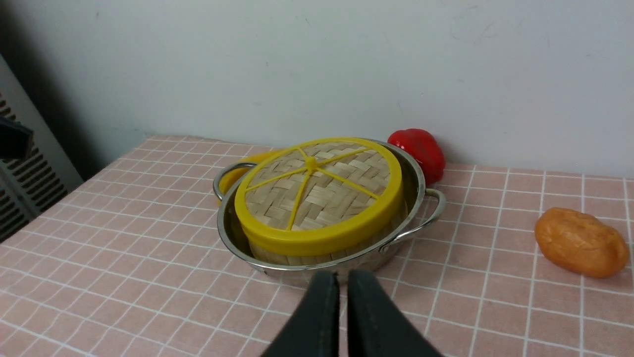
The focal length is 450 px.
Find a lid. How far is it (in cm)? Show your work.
Pixel: (320, 195)
Edges: (240, 221), (401, 173)
Apparent size = sqrt((401 - 240)^2 + (221 - 173)^2) = 168 px
Physical size: about 20.8 cm
Distance from the camera = focal length * physical size / apparent size = 450 * 20.8 / 168 = 55.7 cm
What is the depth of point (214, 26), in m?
0.76
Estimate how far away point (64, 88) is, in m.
1.09
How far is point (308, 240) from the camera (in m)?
0.50
